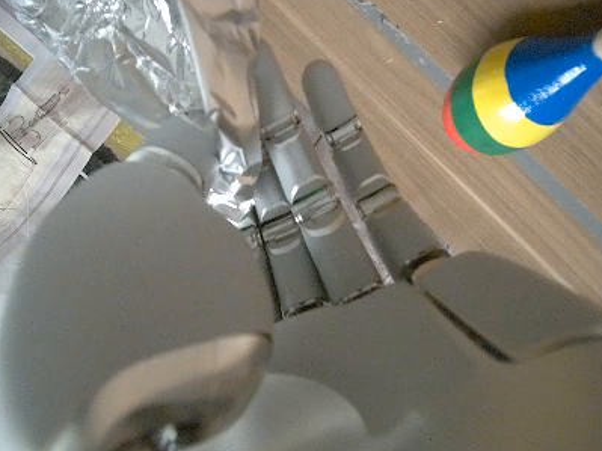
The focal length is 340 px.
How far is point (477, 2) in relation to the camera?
0.206m

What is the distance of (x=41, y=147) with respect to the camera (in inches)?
19.33

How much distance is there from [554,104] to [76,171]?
57.4cm

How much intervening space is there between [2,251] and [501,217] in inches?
26.39

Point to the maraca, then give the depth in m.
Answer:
(518, 94), 0.179 m

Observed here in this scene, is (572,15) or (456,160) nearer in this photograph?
(572,15)

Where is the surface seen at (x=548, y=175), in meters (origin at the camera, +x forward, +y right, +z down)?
(0.278, 0.186, -0.035)

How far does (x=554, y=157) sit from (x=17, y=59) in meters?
0.729

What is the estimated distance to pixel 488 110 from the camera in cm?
18.9

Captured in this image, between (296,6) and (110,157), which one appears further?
(110,157)

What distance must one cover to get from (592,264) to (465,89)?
234 millimetres

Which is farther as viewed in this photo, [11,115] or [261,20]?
[11,115]

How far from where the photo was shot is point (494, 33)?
8.45 inches

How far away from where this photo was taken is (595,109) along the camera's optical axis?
0.688 feet

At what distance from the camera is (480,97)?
19.0 centimetres

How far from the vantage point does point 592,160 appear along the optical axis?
0.784ft

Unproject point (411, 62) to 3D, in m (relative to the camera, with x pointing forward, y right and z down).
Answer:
(0.284, 0.087, -0.122)

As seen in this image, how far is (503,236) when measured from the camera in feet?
1.317
